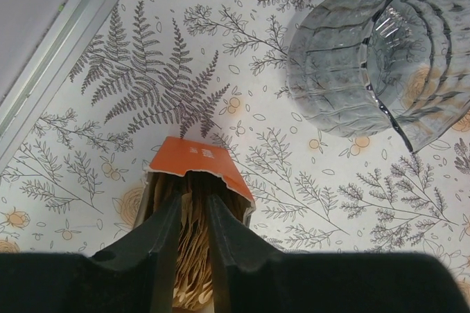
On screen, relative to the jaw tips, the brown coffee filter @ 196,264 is lower.
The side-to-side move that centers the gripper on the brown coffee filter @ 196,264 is 1 mm right.
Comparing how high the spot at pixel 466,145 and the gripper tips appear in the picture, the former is higher.
